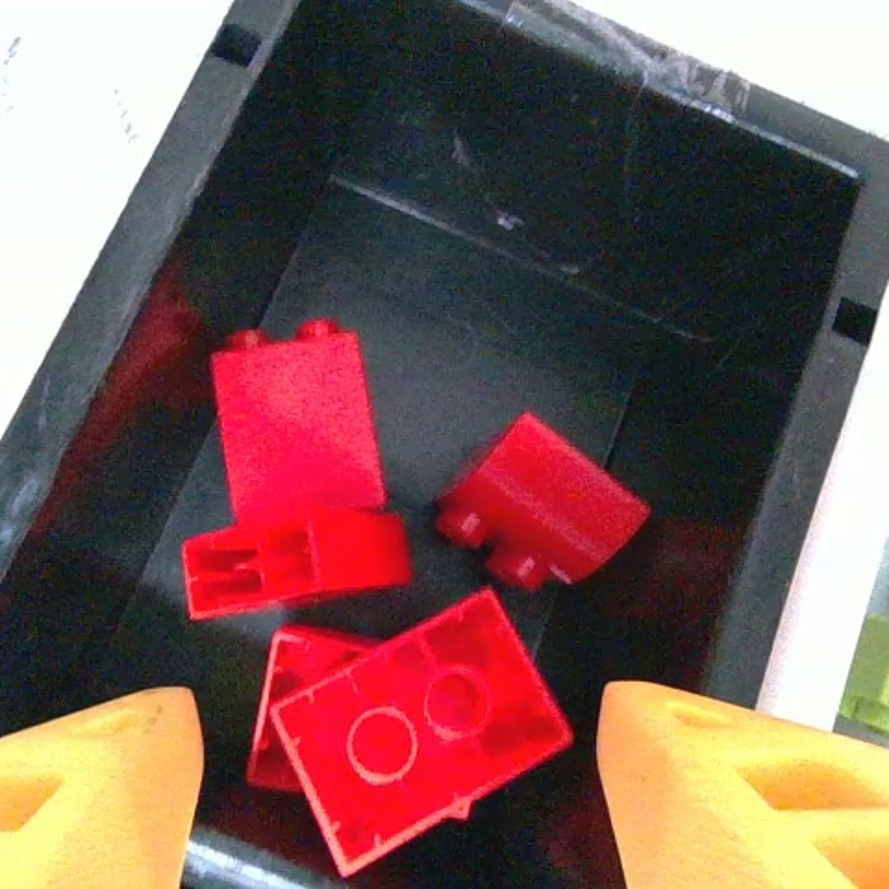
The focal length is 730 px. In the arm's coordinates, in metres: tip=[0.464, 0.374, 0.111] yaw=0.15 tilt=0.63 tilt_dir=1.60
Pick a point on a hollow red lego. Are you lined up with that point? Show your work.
Hollow red lego: at (323, 554)
Going straight down, the gripper lands at: (377, 677)
Error right in the picture ≈ -0.011 m
Error up in the picture ≈ 0.023 m
Picture right, in the arm's axes = (cos(yaw), sin(yaw)) = (cos(0.15), sin(0.15)) = (0.989, 0.149)
Picture up, in the arm's axes = (-sin(yaw), cos(yaw)) = (-0.149, 0.989)
Move = error right × picture right + error up × picture up = -0.011 × (0.989, 0.149) + 0.023 × (-0.149, 0.989) = (-0.014, 0.021) m
New position = tip + move = (0.464, 0.374) + (-0.014, 0.021) = (0.450, 0.395) m
Distance to move = √((-0.014)² + 0.021²) = 0.025 m
Lined up (within 0.02 m)? 0.025 ≥ 0.02, so no
